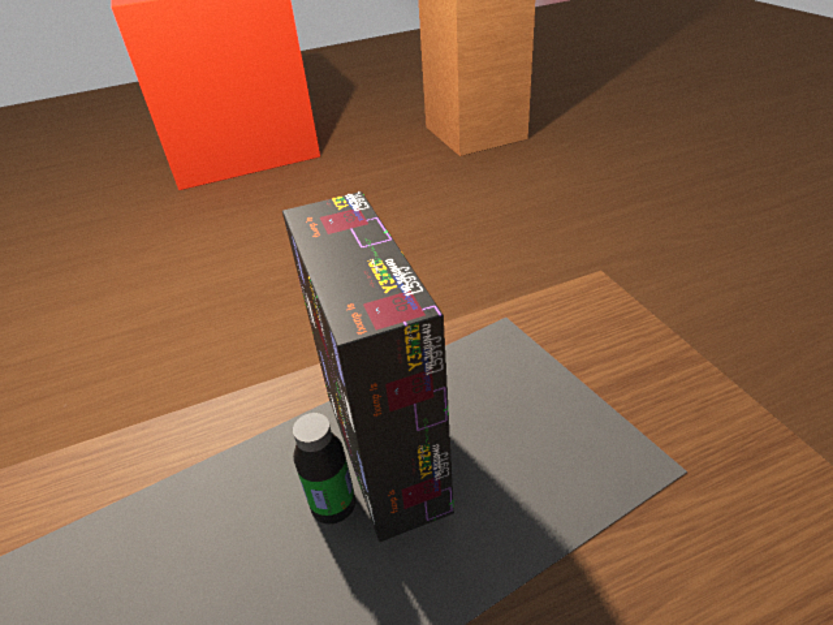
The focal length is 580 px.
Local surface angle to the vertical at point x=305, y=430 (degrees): 90
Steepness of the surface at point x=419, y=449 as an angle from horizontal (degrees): 90
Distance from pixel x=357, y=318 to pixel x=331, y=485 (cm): 18.7
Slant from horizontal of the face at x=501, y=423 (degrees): 0
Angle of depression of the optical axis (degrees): 40
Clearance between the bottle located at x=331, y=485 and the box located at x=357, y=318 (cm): 0.7
